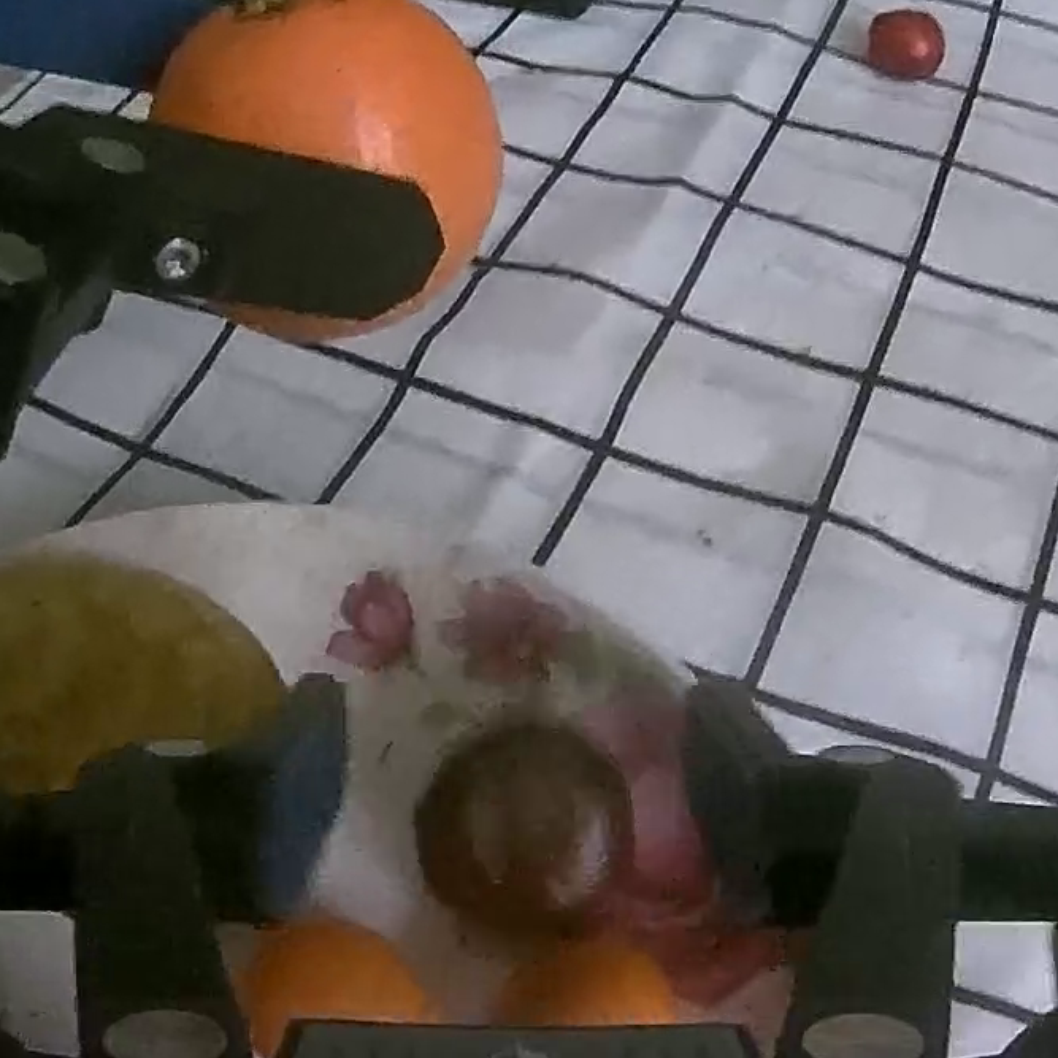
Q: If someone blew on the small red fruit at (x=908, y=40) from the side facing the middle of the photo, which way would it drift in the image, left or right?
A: right
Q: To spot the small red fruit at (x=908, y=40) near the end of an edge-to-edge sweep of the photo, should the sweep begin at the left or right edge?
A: left
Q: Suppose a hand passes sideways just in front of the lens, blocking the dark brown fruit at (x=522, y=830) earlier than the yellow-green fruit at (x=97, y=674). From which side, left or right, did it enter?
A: right
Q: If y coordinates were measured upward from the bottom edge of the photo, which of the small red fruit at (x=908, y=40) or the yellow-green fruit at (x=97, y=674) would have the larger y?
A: the small red fruit
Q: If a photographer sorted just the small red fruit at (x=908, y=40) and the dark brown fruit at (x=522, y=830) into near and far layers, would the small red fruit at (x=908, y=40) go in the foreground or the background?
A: the background
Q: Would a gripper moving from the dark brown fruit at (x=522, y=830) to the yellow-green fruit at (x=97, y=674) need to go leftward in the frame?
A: yes
